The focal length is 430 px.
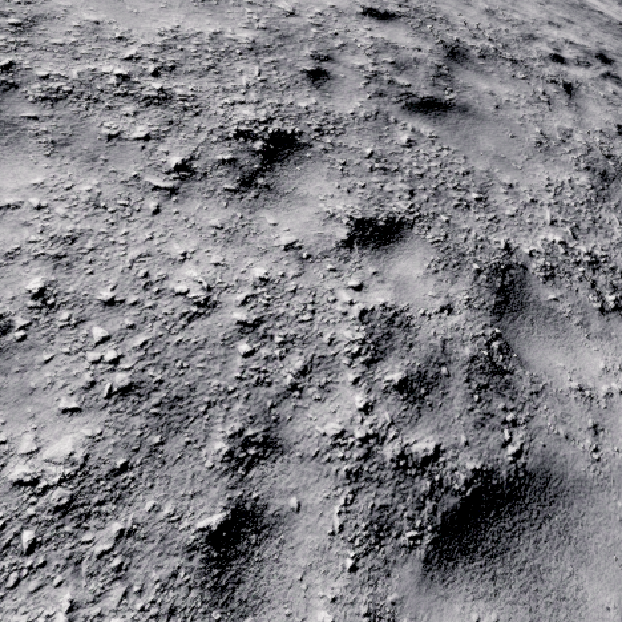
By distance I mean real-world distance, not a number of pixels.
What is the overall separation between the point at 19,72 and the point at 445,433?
3.72 meters

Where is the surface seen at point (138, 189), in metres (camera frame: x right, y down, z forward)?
(-1.12, -0.78, 2.65)

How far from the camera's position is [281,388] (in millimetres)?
2273

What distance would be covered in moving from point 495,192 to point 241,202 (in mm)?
2673

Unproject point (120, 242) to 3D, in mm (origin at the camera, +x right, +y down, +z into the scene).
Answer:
(-1115, -396, 2381)

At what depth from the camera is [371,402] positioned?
245cm

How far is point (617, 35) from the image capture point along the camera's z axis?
40.4ft

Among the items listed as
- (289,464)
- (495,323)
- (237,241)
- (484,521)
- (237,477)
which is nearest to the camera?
(237,477)

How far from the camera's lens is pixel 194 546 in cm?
174

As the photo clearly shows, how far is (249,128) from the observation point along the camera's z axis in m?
3.38

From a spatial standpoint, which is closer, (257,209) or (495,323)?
(257,209)

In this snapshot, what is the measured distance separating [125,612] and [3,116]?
2.90 meters

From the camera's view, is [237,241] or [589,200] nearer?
[237,241]

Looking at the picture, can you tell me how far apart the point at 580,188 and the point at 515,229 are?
65.3 inches

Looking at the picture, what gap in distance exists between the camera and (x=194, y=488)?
1.85 m

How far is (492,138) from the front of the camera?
4.93 metres

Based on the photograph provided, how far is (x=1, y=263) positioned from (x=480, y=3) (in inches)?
362

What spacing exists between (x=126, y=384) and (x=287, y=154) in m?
2.23

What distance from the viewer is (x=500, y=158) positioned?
4.73 metres

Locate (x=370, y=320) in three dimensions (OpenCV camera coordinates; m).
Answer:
(0.36, 0.07, 2.77)

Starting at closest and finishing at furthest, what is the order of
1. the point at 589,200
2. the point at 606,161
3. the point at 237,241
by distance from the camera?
the point at 237,241
the point at 589,200
the point at 606,161

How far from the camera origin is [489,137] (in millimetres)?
4920

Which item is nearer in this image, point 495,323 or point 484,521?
point 484,521
